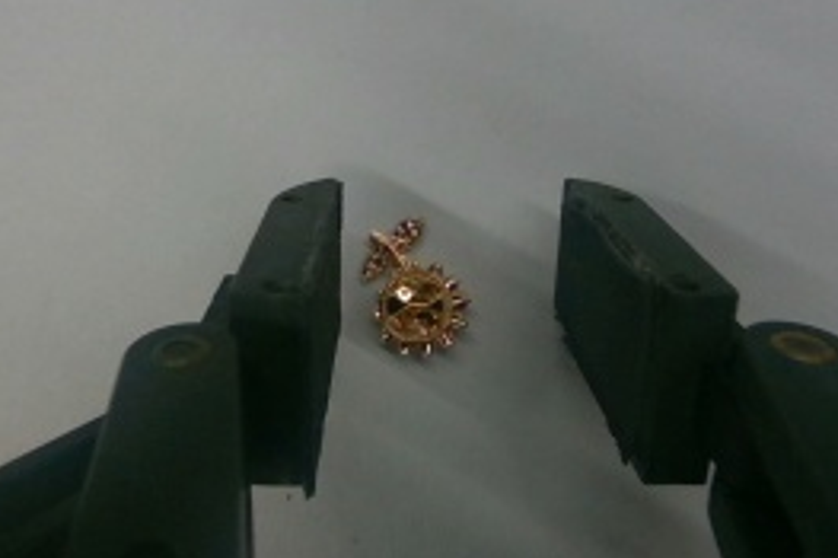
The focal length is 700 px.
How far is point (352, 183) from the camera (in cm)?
11.6
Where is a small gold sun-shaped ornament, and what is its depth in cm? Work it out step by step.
Pixel: (422, 301)
Endpoints: (392, 232), (436, 348)
Size in the image = sqrt((436 - 392)**2 + (348 - 232)**2) = 124 px
Real size ~ 2.0 cm
Depth = focal length * real size / size in the image = 700 * 2.0 / 124 = 11.3 cm
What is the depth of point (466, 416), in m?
0.109
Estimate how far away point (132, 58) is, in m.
0.124
